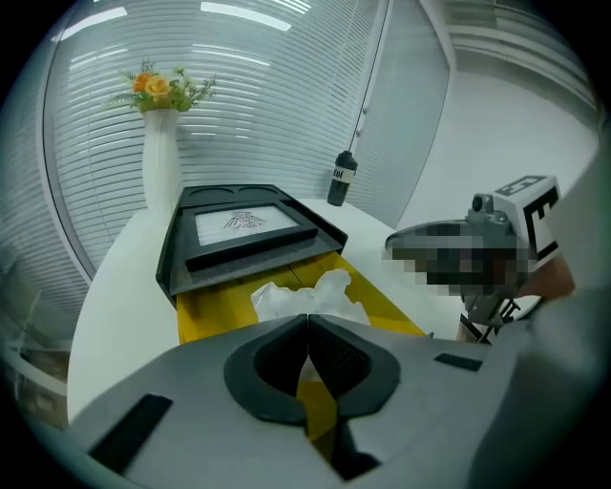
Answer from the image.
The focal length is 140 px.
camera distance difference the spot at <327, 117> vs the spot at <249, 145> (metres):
0.063
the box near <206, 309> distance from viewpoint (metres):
0.131
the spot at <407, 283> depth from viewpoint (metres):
0.250
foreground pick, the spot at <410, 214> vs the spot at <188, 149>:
spot at <188, 149>
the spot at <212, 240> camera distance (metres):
0.131
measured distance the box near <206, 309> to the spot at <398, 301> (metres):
0.275
